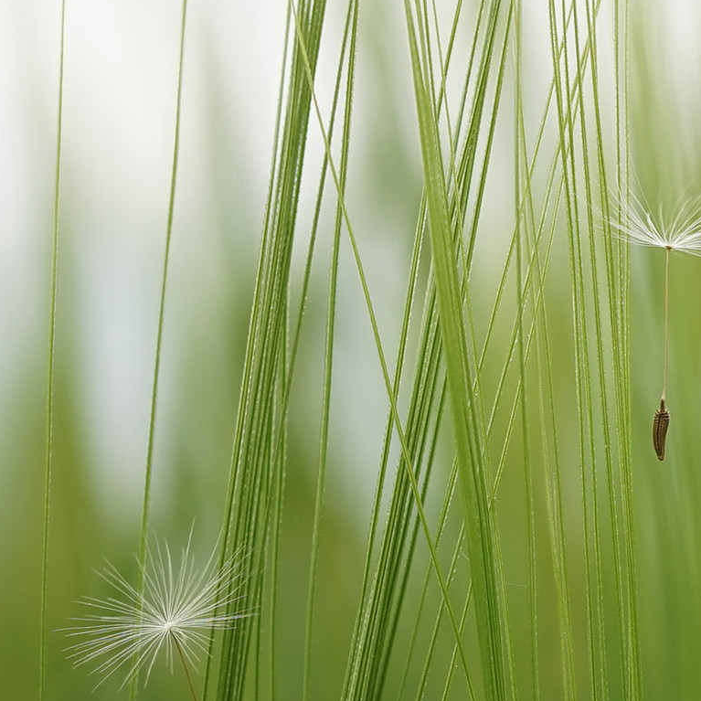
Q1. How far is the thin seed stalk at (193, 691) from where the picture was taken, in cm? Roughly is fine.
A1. 6 centimetres

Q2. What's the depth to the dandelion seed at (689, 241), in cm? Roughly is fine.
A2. 6 centimetres

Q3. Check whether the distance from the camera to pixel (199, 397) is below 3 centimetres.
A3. no

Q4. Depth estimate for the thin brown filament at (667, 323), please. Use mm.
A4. 66 millimetres

